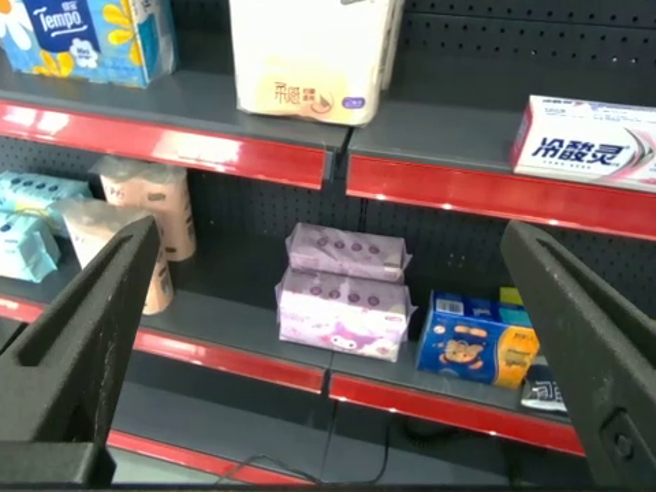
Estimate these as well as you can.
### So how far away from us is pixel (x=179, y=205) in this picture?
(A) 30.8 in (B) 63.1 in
A

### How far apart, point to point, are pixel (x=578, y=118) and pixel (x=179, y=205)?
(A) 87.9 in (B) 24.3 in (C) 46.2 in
B

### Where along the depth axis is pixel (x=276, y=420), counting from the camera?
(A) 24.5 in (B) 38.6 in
B

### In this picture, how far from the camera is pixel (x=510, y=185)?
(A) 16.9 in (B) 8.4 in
A

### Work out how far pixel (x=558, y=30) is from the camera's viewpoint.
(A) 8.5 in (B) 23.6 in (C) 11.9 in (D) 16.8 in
B

